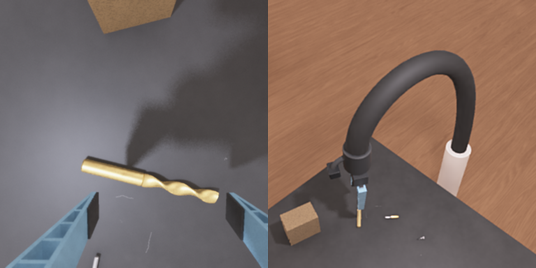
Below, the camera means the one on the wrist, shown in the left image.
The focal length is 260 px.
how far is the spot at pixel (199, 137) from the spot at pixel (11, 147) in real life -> 16.2 cm.
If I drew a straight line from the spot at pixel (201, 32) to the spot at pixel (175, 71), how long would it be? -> 3.8 cm.
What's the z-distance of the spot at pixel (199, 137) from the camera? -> 22.0 cm.
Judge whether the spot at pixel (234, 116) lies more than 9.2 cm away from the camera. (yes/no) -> Yes.
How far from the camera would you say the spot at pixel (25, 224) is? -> 23.2 cm.
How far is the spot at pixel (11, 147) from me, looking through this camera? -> 22.5 cm.
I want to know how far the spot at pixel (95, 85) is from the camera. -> 21.7 cm.
